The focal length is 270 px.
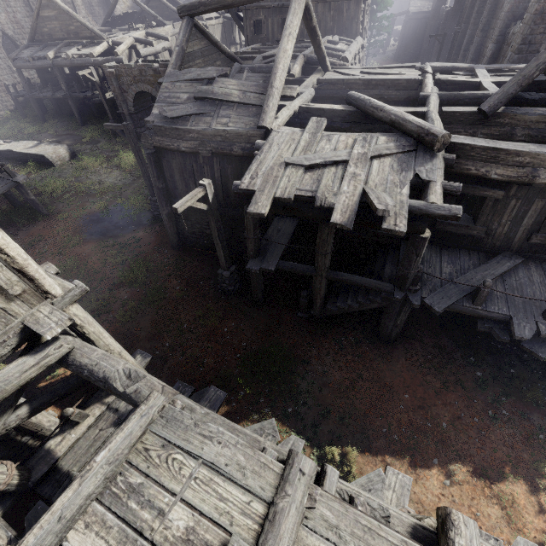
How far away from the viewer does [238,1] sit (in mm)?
9820

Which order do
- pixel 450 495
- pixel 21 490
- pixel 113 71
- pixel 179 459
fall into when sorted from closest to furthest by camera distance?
pixel 179 459 < pixel 21 490 < pixel 450 495 < pixel 113 71

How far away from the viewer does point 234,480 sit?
3393 mm

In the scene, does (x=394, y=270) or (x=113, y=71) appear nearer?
(x=394, y=270)

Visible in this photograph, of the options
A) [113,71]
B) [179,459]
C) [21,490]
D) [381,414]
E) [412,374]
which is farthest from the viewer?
[113,71]

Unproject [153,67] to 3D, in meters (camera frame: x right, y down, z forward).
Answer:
(-8.36, -14.30, 19.03)

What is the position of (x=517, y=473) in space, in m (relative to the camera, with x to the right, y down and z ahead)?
(5.89, 4.82, 6.58)

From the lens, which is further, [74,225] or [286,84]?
[74,225]

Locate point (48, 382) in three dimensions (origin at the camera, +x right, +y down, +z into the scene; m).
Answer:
(-7.40, 3.61, 8.99)

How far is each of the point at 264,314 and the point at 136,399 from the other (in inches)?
249

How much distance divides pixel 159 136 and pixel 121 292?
648cm

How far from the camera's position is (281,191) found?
21.9 feet

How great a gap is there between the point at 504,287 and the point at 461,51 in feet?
89.9

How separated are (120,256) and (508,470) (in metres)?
15.4

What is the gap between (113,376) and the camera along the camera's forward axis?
15.4 ft

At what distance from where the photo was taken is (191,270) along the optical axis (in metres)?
12.4

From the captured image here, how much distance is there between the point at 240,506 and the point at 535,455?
8.02 m

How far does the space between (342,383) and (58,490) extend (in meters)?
7.17

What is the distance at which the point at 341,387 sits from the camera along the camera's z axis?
8.34 m

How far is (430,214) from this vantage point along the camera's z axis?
232 inches

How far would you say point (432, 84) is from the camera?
10.4 meters

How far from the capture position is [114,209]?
1606cm

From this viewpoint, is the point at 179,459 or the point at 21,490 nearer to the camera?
the point at 179,459
